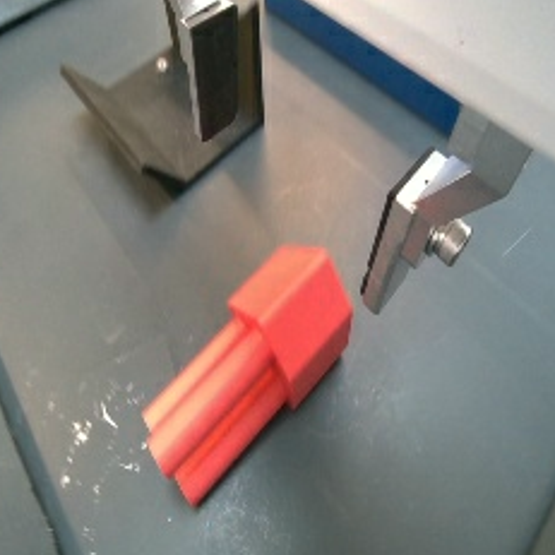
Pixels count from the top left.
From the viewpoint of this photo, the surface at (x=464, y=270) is 9.4 in away.
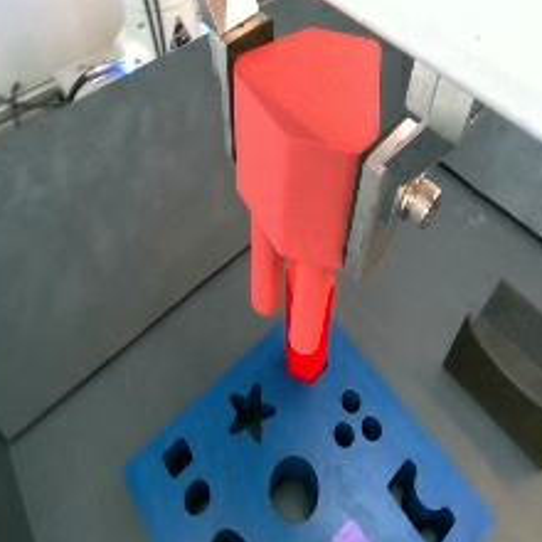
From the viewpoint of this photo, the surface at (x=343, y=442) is 14.9 in away.
